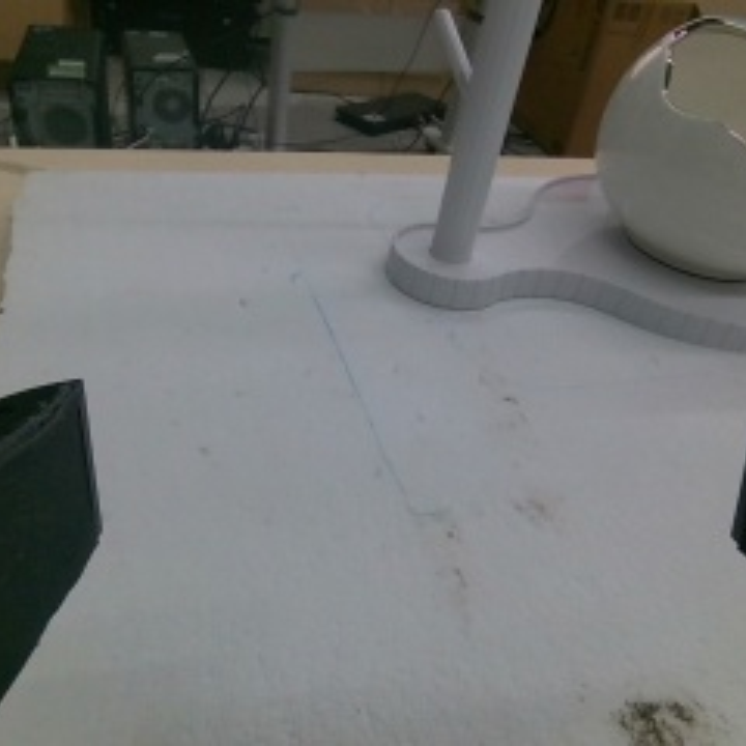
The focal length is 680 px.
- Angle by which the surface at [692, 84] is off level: 77 deg
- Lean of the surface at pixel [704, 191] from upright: 6 deg
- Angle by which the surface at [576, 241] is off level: 1 deg
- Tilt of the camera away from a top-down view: 51 deg
